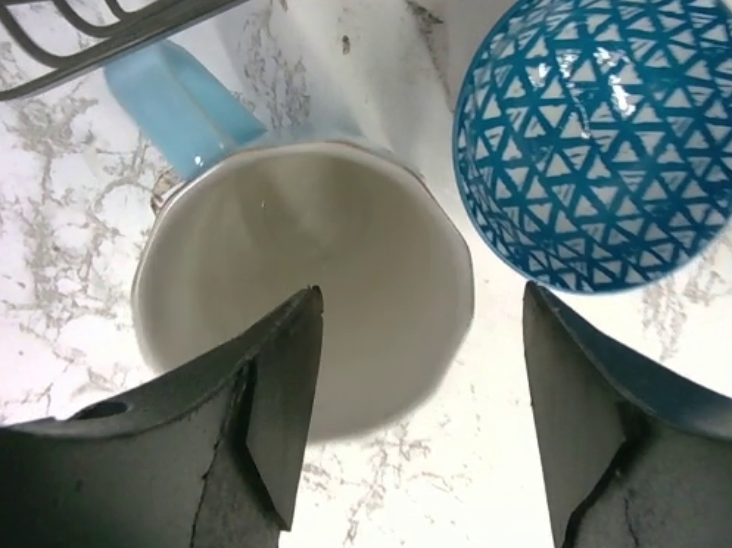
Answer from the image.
Question: Is the gripper to the left of the dish rack located at 111,9 in the image? Answer yes or no.
Answer: No.

Question: Is the target, the small blue patterned bowl located at 607,134, left or right of where the fingers are?
Answer: Right.

Question: Estimate how far from the lens the small blue patterned bowl located at 607,134 is.
Answer: Around 25.1 cm.

Question: How far in front of the end effector tip, along its axis, is the dish rack located at 111,9?
Answer: Around 12.1 cm.

